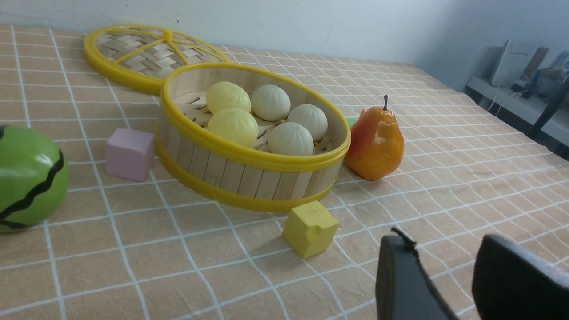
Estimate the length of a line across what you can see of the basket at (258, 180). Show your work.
Actual size ~ 19.4 cm
Edge pixels: (162, 111), (340, 166)
Size in pixels = sqrt((340 - 162)**2 + (166 - 111)**2) = 186 px
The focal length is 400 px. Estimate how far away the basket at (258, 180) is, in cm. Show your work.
Distance from the camera = focal length * actual size / size in pixels = 400 * 19.4 / 186 = 41.7 cm
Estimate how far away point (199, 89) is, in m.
0.521
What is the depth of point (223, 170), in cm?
38.2
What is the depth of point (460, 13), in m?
1.125
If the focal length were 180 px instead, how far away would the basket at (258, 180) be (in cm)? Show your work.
Distance from the camera = focal length * actual size / size in pixels = 180 * 19.4 / 186 = 18.8 cm
